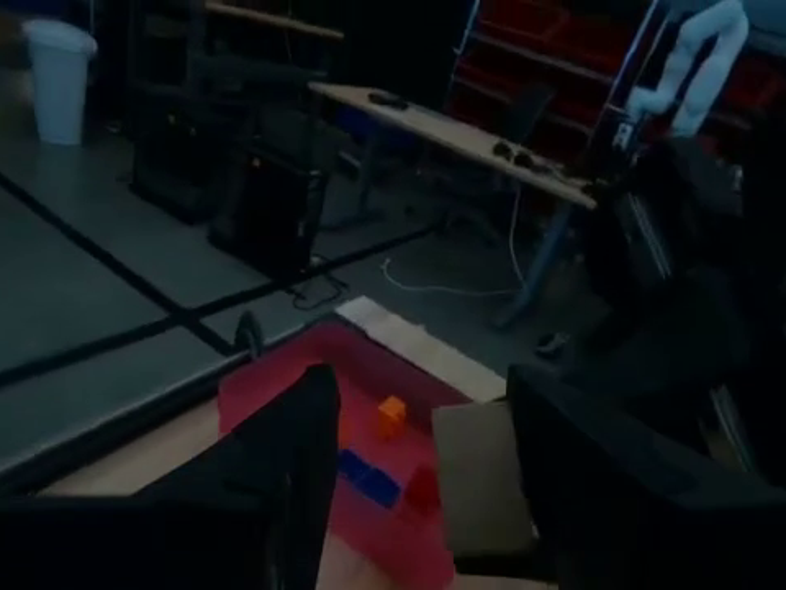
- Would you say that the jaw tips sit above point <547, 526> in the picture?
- Yes
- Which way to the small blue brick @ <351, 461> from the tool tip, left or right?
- Left
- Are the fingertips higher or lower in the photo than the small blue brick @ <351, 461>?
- Higher
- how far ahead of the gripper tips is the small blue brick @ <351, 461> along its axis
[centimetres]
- About 31.2 cm
